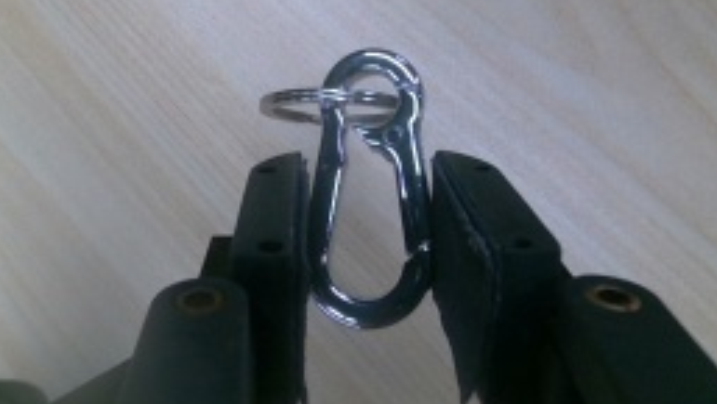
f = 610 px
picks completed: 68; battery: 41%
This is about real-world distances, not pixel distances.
Work out how far pixel [422, 341] is from pixel [71, 107]. Roughly is fine.
Close to 12 cm.
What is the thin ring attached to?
Carabiner
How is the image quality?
The image is dim, grainy and a little blurry.
How far does the silver carabiner clip seen at [369, 196] lie from the point of view of this shot? Roughly is fine.
Estimated at 16 cm.
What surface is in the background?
Light wood-grain surface
Estimate the camera's range to pixel [422, 341]. Roughly is fine.
I'd estimate 16 cm.
what's the real distance pixel [168, 110] to the silver carabiner clip seen at [369, 196]
Roughly is fine.
6 cm
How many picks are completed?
68 picks
